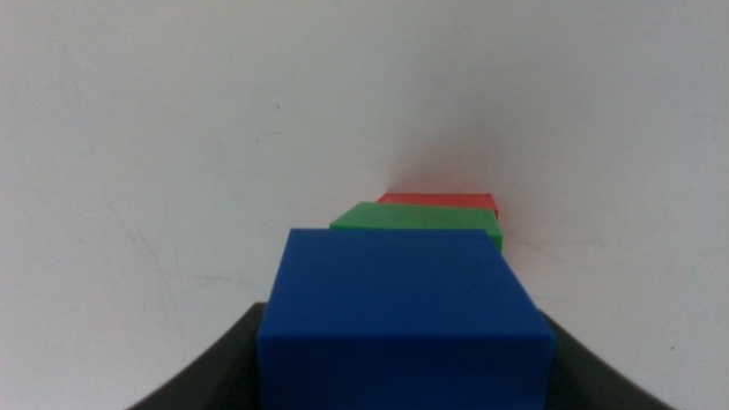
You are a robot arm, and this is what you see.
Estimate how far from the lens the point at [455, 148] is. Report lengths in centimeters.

23.4 centimeters

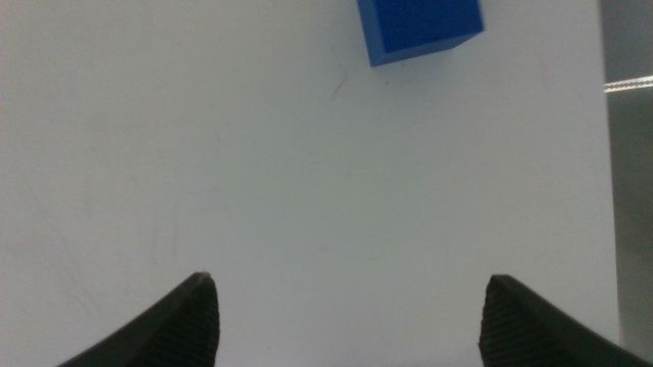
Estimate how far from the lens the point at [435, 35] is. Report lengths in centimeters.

22.8 centimeters

